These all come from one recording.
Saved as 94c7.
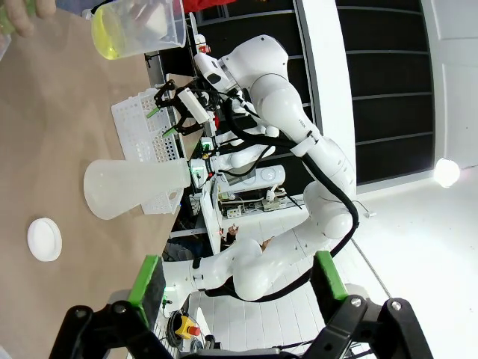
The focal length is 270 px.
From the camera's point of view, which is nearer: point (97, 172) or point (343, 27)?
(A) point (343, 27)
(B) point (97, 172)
B
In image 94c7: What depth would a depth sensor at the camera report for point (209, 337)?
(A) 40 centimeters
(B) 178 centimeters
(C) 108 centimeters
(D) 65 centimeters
C
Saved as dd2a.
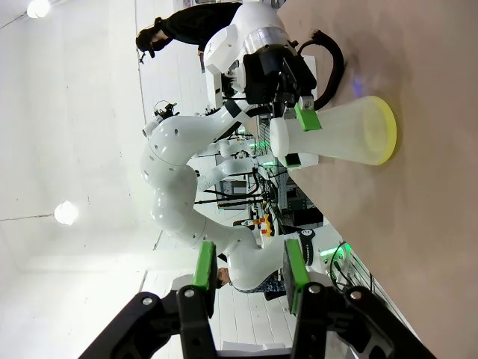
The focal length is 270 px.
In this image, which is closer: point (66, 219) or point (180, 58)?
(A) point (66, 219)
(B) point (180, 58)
A
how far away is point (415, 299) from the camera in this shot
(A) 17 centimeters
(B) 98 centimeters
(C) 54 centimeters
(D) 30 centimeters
D
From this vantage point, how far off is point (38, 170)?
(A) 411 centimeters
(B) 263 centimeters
A
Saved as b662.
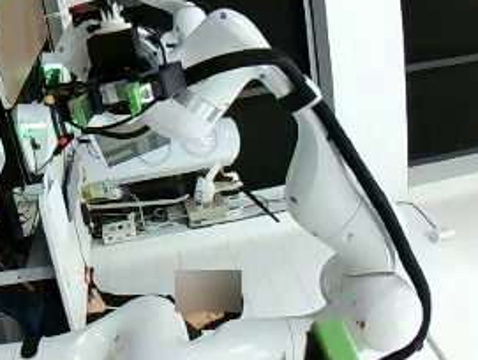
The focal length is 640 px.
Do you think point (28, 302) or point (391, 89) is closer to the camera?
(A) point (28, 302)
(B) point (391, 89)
A
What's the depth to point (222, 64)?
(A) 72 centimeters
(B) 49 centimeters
A
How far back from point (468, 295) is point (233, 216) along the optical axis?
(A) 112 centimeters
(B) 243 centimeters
A
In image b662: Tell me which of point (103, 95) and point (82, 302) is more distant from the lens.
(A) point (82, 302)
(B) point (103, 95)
A
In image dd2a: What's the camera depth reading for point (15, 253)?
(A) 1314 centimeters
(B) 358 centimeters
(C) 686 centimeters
B
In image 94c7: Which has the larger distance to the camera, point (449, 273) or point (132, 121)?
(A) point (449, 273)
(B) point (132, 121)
A
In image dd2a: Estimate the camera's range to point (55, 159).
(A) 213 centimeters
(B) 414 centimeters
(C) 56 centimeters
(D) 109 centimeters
B
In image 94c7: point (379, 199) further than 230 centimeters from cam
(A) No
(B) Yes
B
